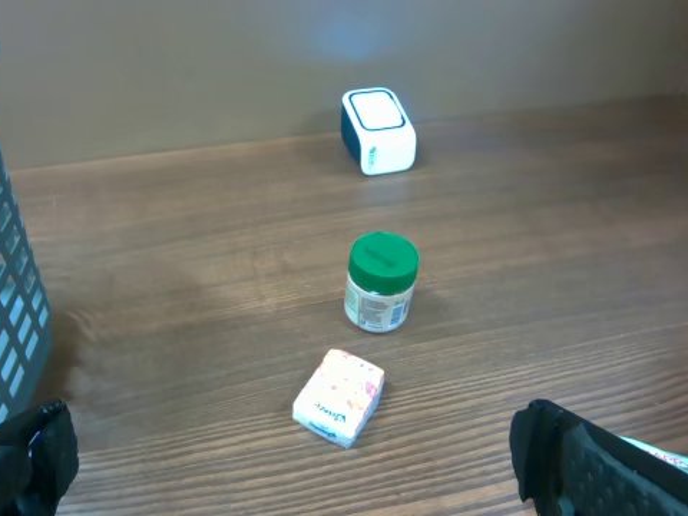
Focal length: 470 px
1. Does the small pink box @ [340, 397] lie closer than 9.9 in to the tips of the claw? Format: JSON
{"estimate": false}
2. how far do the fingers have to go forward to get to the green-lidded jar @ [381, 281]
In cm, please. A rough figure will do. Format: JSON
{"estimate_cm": 31}
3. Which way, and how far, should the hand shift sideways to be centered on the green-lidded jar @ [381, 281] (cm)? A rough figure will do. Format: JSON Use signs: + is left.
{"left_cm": -7}
